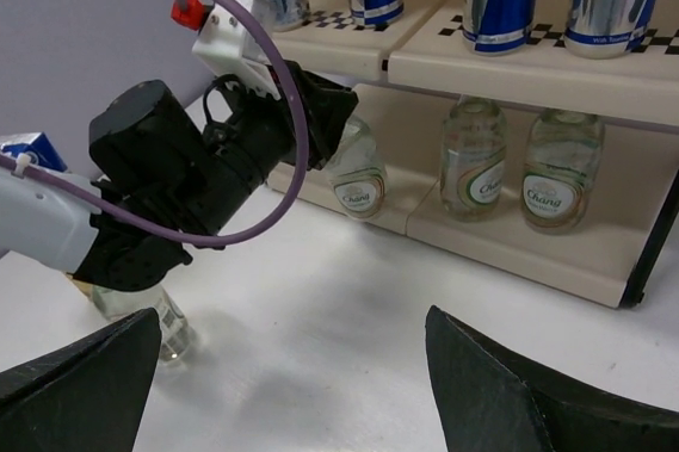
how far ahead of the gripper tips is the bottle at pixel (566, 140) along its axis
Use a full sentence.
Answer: Along the gripper's pointing direction, the bottle at pixel (566, 140) lies ahead of the fingertips by 269 millimeters.
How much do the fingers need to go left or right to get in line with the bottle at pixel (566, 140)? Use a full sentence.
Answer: Seen from the wrist camera, the bottle at pixel (566, 140) is offset from the fingertips by 233 millimeters to the right.
